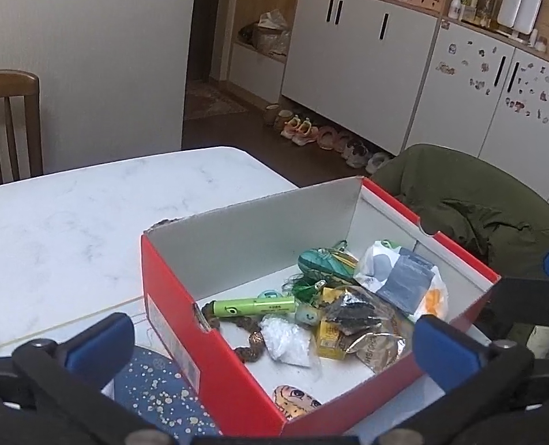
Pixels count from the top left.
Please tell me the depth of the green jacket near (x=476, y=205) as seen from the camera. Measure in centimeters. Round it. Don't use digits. Eighty-one centimetres
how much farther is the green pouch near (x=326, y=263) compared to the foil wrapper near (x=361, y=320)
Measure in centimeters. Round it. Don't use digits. Eight centimetres
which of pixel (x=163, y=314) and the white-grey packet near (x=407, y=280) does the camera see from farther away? The white-grey packet near (x=407, y=280)
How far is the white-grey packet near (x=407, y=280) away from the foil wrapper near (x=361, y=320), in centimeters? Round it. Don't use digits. Eight centimetres
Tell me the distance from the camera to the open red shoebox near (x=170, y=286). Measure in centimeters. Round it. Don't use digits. Thirty-three centimetres
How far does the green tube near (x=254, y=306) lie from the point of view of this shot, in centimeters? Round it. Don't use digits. Forty-one centimetres
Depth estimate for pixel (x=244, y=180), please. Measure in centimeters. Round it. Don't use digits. Sixty-seven centimetres
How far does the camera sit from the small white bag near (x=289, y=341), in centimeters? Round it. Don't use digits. Thirty-nine centimetres
